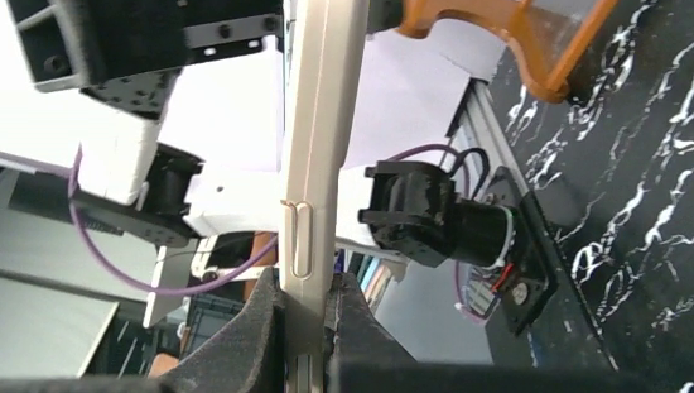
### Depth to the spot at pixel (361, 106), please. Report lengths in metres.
0.811 metres.

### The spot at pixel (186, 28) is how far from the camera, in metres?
0.228 metres.

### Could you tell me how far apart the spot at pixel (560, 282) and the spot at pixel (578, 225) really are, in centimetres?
4.9 centimetres.

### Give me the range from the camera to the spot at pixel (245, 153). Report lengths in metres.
0.844 metres.

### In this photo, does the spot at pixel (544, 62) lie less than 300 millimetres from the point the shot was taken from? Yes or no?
No.

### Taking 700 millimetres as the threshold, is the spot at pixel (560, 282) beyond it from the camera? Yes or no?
No.

